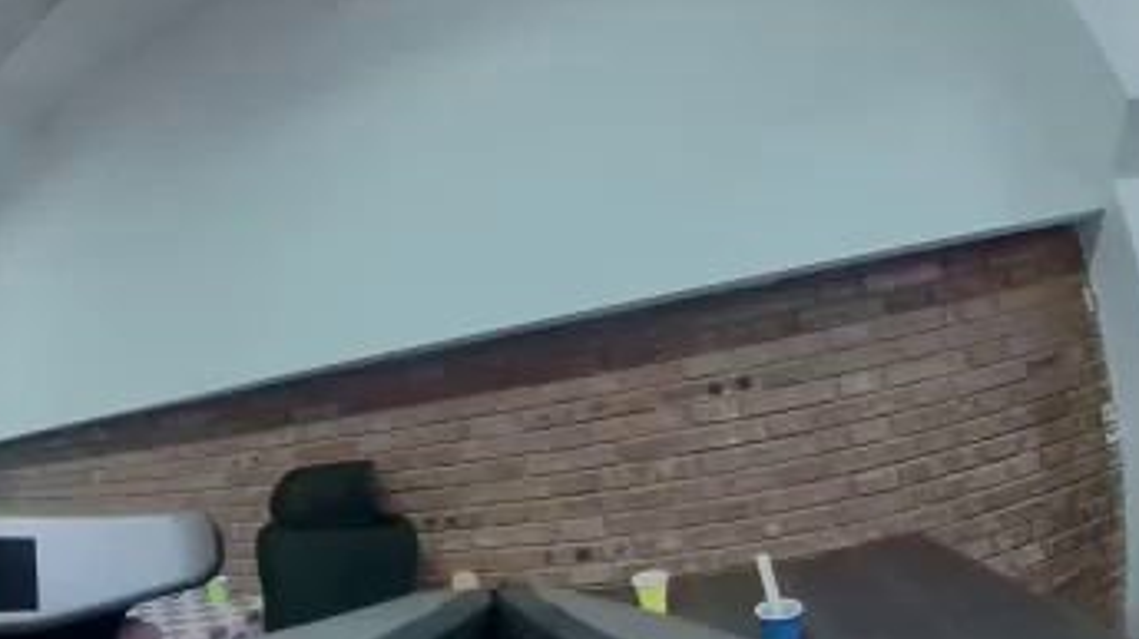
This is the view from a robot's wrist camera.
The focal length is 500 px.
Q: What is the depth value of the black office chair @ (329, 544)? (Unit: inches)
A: 46.8 inches
